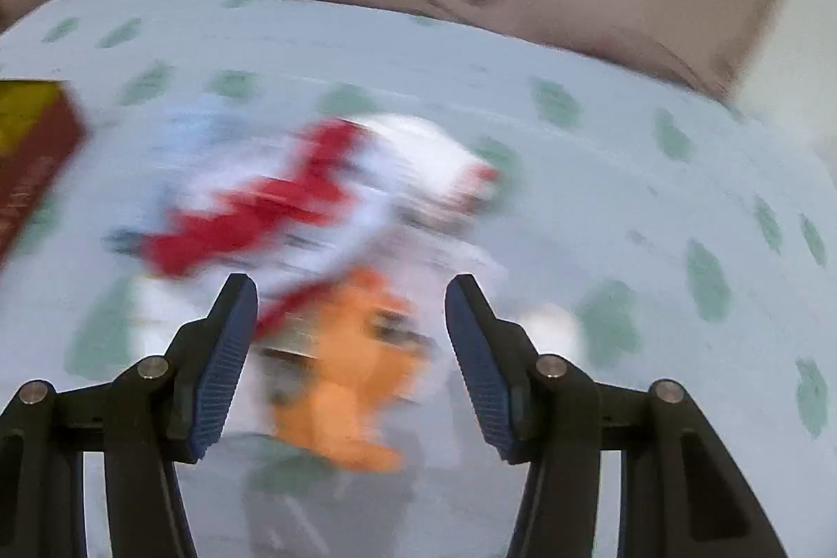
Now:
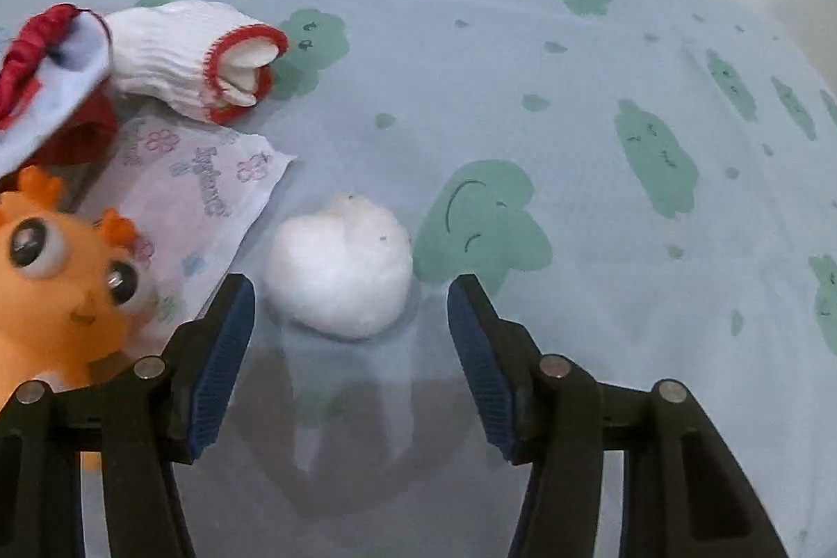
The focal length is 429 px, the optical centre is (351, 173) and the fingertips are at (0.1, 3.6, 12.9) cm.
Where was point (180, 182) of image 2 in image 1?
[427, 275]
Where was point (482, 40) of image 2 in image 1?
[606, 180]
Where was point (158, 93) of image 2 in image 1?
[408, 204]
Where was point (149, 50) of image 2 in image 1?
[403, 169]
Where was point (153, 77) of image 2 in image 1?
[404, 191]
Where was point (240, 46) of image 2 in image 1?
[473, 181]
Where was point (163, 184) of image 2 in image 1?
[418, 276]
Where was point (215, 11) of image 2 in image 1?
[438, 138]
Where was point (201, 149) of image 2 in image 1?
[435, 250]
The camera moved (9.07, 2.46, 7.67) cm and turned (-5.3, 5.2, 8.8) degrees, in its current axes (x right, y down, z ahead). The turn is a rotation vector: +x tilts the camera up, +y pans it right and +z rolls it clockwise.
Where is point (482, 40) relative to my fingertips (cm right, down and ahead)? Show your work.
In image 1: (606, 180)
Lens distortion: too large to triangulate
Depth ≈ 21.6 cm
Right of the camera ≈ 7.1 cm
Down from the camera ≈ -7.1 cm
From the fingertips = (right, down, depth) − fingertips = (7.1, -7.1, 21.6) − (0.1, 3.6, 12.9) = (7.0, -10.7, 8.7) cm
Is that point where the fingertips would close? no
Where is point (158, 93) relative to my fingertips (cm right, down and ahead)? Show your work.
In image 1: (408, 204)
Lens distortion: too large to triangulate
Depth ≈ 16.7 cm
Right of the camera ≈ -8.2 cm
Down from the camera ≈ -3.4 cm
From the fingertips = (right, down, depth) − fingertips = (-8.2, -3.4, 16.7) − (0.1, 3.6, 12.9) = (-8.3, -7.0, 3.8) cm
Is that point where the fingertips would close? no
